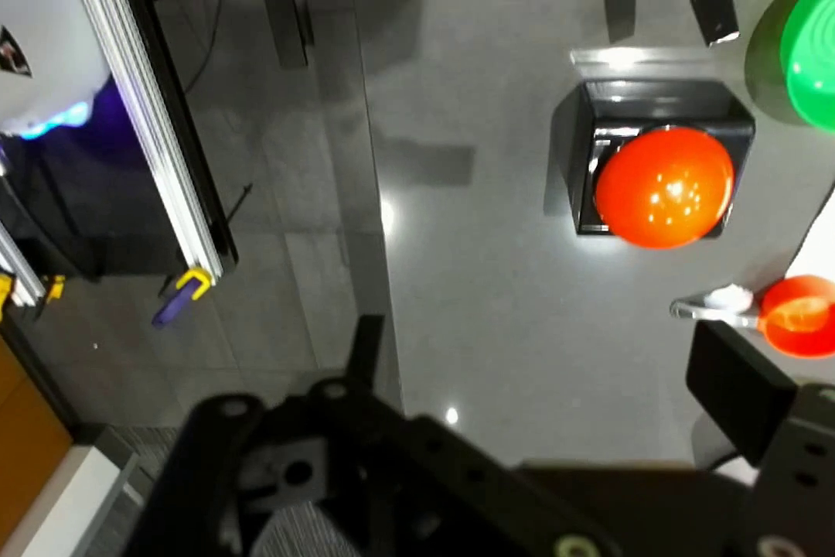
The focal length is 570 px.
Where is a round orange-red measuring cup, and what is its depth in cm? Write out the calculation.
Position in the image: (809, 322)
Opposite edges: (809, 275), (809, 357)
Span in the image = 357 - 275 = 82 px
True span ~ 7.8 cm
Distance = focal length * true span / span in the image = 570 * 7.8 / 82 = 54.2 cm
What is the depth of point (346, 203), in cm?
151.2
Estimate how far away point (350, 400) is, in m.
0.112
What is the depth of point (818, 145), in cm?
45.2
